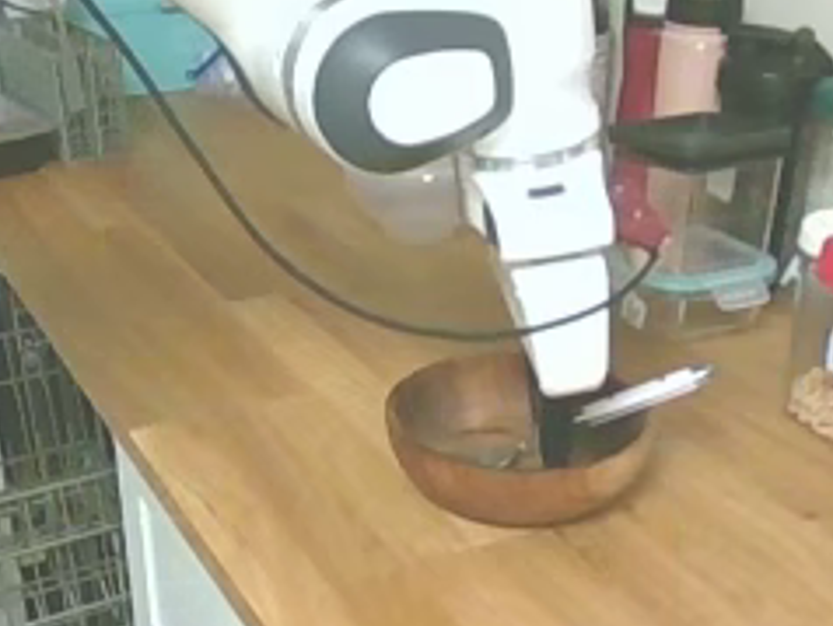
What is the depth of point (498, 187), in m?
0.764
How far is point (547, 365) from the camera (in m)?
0.758
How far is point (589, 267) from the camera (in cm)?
74.4
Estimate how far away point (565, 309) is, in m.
0.746
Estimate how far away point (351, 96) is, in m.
0.695
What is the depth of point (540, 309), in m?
0.746
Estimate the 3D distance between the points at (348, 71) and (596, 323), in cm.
19.1
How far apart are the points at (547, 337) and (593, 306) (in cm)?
3.0
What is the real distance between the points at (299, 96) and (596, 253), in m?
0.183
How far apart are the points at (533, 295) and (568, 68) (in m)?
0.124
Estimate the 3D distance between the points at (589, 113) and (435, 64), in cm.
11.3
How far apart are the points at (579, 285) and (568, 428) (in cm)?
14.8
